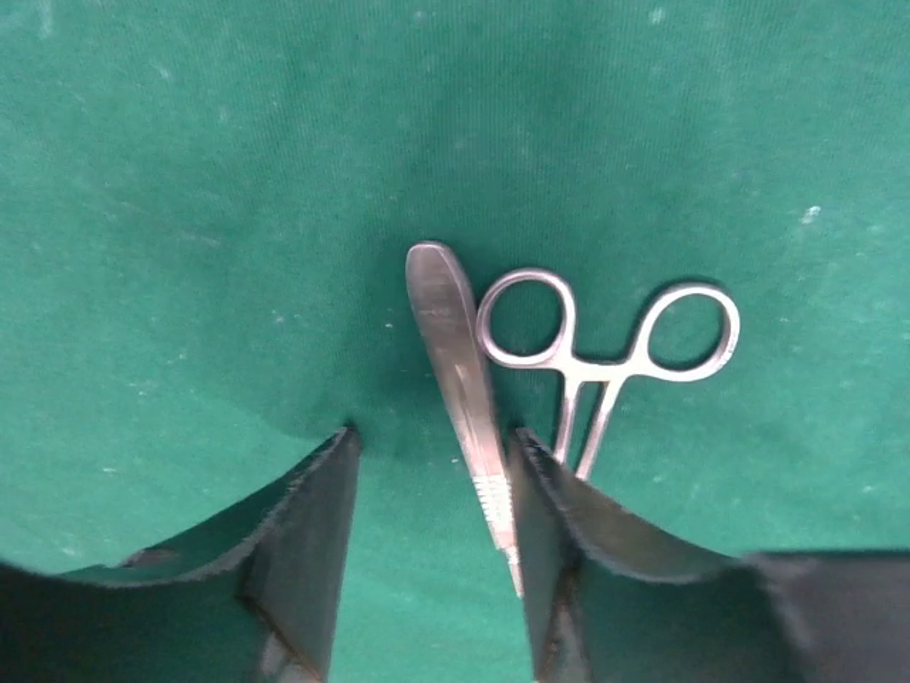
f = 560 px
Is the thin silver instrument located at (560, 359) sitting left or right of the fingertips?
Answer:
Right.
